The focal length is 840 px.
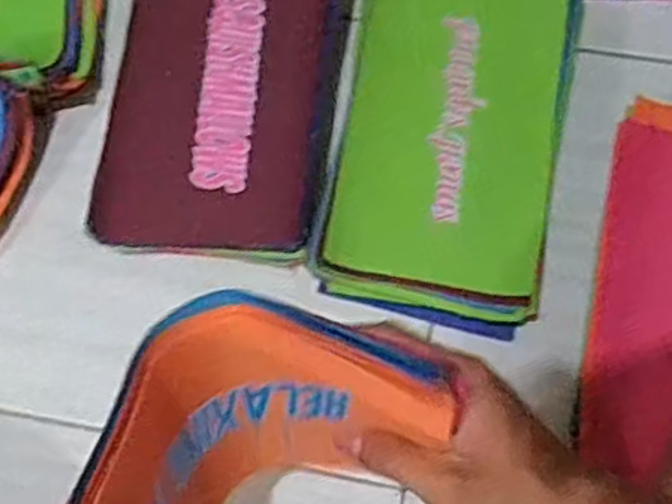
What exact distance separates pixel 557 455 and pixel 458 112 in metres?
0.346

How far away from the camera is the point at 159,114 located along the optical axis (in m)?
0.693

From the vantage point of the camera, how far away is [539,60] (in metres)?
0.697

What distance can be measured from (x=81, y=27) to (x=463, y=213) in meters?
0.369

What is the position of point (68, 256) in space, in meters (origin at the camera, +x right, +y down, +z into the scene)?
(-0.219, 0.006, 0.690)

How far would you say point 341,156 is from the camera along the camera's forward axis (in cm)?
67.9

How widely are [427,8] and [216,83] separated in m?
0.186

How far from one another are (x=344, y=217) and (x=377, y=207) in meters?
0.028

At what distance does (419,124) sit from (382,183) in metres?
0.062

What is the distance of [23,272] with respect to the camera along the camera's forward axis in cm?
68.8

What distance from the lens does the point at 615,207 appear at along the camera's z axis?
0.663 meters

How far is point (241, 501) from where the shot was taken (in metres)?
0.603

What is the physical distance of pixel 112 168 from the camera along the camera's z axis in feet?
2.201

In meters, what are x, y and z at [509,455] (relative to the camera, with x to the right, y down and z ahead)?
(0.085, 0.100, 0.401)

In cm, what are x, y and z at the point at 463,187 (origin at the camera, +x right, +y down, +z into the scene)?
(9.9, -4.7, 66.2)

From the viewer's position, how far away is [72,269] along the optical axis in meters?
0.687

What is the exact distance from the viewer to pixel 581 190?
2.367 ft

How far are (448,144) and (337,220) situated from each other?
0.110 m
